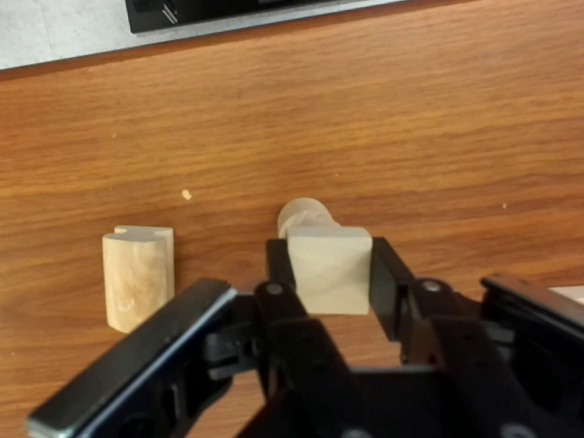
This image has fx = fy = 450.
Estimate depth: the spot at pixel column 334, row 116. Roughly 23.0 cm.
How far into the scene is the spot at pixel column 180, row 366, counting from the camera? Roughly 9.6 cm.
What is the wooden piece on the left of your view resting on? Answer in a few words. A wood-grain surface
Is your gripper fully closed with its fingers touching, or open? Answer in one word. Open
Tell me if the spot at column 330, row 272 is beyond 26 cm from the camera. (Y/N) N.
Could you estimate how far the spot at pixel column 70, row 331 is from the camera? Roughly 25.1 cm.
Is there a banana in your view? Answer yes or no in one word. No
